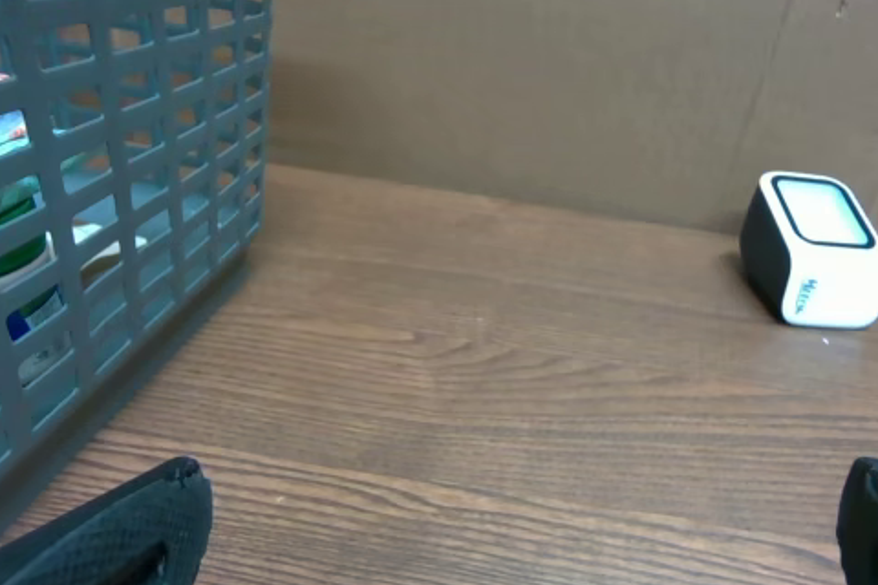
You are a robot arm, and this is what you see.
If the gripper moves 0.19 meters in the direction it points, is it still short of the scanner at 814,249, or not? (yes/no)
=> yes
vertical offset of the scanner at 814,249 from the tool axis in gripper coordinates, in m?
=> down by 0.109
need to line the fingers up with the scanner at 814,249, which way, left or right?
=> right
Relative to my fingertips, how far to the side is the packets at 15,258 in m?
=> left by 0.183
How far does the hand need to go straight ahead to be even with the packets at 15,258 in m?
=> 0.126
